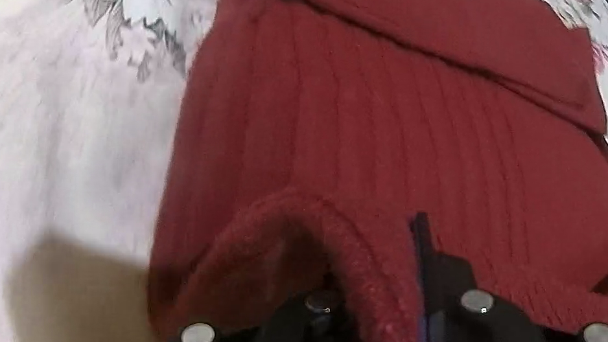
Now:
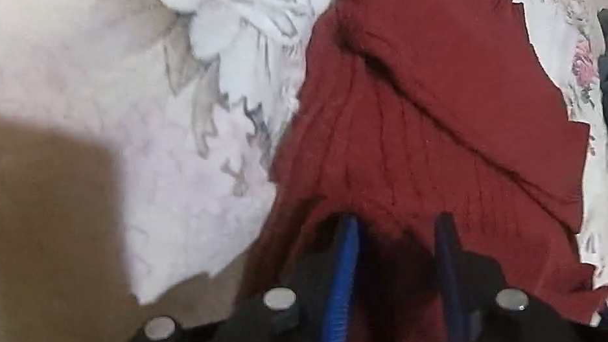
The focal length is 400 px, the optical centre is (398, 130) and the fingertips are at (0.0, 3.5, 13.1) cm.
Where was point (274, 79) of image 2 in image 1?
[176, 5]
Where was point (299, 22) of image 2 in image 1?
out of view
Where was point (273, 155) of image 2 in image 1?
[189, 62]
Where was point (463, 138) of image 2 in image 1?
[413, 44]
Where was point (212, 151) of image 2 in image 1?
[119, 55]
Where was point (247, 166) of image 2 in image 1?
[150, 59]
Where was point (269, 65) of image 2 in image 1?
out of view
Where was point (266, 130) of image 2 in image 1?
[173, 39]
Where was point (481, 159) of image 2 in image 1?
[442, 61]
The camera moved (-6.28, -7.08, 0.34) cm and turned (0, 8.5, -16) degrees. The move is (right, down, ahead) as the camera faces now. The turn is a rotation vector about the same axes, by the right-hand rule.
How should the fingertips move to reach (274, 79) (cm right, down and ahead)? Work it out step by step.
Match in image 1: (176, 5)
Lens distortion: too large to triangulate
Estimated depth ≈ 14.2 cm
Right of the camera ≈ -4.6 cm
Down from the camera ≈ -1.9 cm
Offset = (right, down, depth) - fingertips = (-4.6, -1.9, 14.2) - (0.0, 3.5, 13.1) = (-4.6, -5.4, 1.1) cm
Is that point where the fingertips would close? no
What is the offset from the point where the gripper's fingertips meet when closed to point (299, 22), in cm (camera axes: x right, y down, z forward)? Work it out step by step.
Match in image 1: out of view, so can't triangulate
Estimated depth ≈ 16.6 cm
Right of the camera ≈ -4.3 cm
Down from the camera ≈ -4.7 cm
Offset = (right, down, depth) - fingertips = (-4.3, -4.7, 16.6) - (0.0, 3.5, 13.1) = (-4.3, -8.2, 3.5) cm
Is that point where the fingertips would close? no
